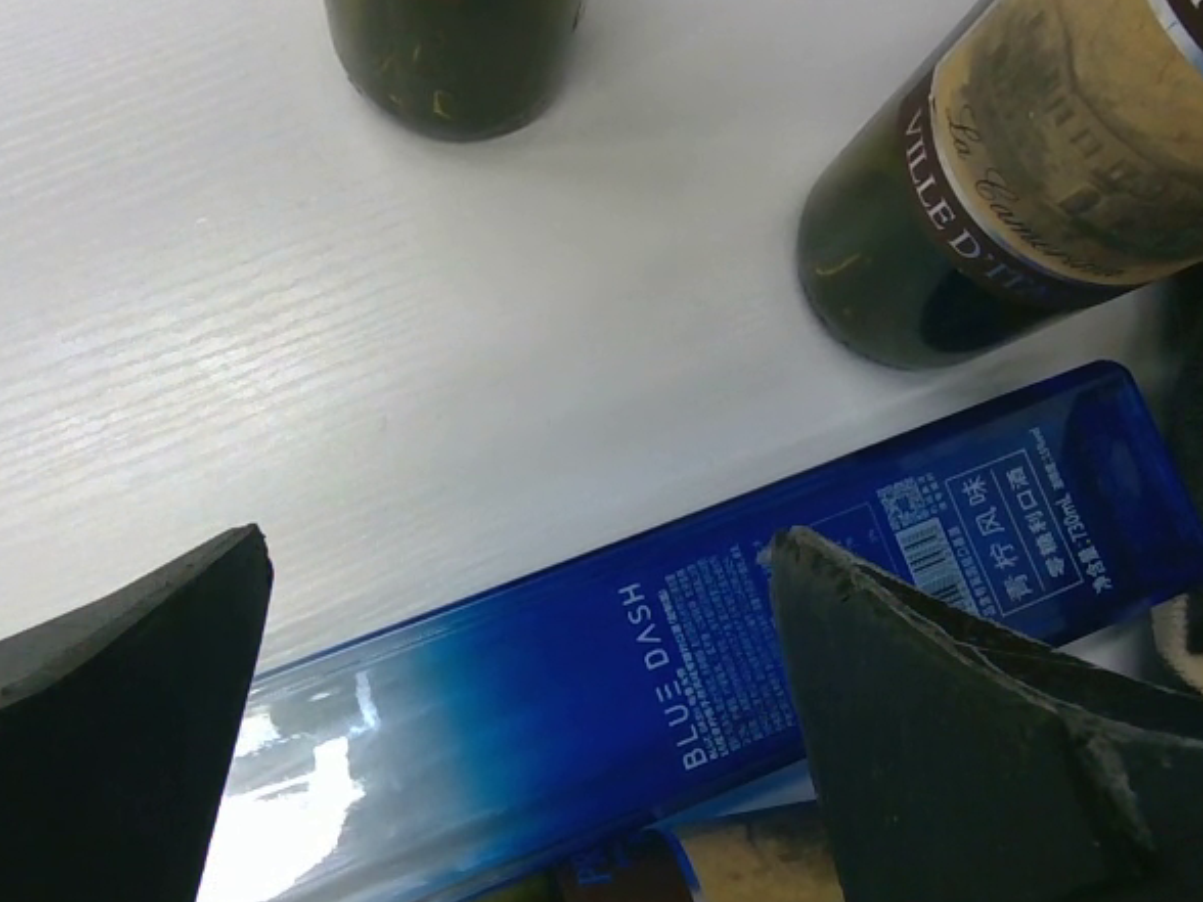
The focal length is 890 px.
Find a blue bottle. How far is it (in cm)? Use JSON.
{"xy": [489, 737], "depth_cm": 19.1}
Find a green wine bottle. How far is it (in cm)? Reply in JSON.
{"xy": [455, 21], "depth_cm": 21.2}
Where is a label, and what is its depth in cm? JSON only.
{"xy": [1140, 119], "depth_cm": 14.5}
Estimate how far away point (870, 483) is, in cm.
20.4
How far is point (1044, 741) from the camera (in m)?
0.072
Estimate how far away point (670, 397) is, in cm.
26.6
